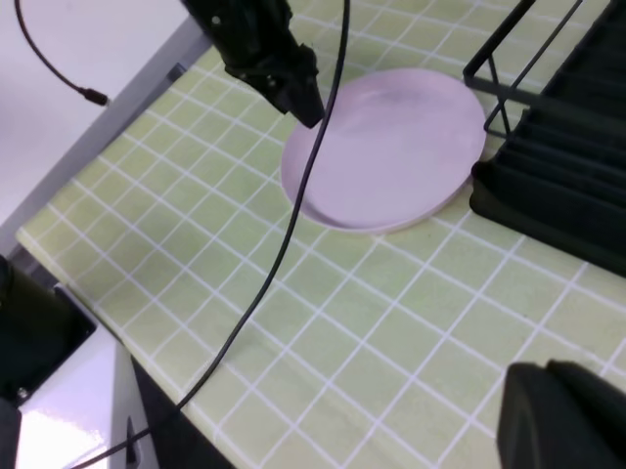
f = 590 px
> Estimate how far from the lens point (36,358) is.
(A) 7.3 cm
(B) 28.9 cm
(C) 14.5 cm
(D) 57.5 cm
(D)
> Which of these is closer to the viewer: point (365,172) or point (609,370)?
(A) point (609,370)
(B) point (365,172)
(A)
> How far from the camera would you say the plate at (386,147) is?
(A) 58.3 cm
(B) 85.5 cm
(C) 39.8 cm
(A)
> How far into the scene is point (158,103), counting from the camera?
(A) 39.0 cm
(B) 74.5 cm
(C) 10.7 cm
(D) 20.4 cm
(B)
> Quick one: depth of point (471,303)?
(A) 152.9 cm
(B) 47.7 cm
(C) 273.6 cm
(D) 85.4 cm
(B)
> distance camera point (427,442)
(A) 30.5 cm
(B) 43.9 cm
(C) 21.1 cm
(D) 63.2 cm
(B)
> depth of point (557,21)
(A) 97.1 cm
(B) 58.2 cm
(B)
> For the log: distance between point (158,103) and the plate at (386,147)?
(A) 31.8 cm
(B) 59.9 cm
(A)
